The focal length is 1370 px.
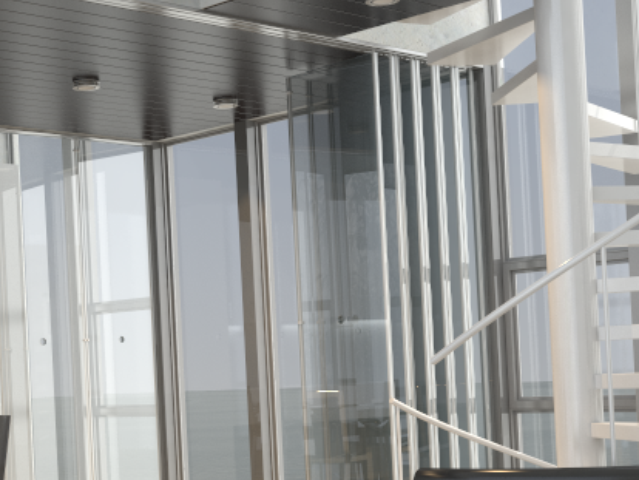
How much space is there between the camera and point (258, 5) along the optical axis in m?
6.16

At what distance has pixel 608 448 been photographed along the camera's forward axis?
7.32 meters

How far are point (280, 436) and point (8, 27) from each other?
3668mm

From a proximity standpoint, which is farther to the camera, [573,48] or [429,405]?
[429,405]

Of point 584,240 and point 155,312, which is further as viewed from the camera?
point 155,312

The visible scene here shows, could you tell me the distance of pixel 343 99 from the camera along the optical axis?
23.9 feet

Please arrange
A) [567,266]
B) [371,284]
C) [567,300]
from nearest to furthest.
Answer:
1. [567,266]
2. [567,300]
3. [371,284]

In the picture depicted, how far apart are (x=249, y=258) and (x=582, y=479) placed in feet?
14.5

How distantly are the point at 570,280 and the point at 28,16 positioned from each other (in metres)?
2.60

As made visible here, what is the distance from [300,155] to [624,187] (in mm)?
2012

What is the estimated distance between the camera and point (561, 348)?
5874 millimetres

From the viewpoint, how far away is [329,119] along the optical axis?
290 inches

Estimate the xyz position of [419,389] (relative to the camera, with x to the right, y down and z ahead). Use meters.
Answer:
(0.52, 0.79, 7.26)

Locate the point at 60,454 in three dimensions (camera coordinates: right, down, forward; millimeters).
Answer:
(-1672, 1389, 8702)

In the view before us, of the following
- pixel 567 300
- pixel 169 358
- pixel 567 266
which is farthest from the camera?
pixel 169 358

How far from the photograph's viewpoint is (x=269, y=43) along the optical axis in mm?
6908

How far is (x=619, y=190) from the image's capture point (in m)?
6.09

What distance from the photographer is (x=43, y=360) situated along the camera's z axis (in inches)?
342

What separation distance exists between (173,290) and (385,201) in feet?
9.01

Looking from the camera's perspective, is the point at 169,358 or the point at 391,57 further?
the point at 169,358

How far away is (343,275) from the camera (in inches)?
286

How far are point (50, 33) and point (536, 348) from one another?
3.15 meters

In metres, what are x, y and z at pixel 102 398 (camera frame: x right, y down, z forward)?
(-1.44, 1.06, 9.00)
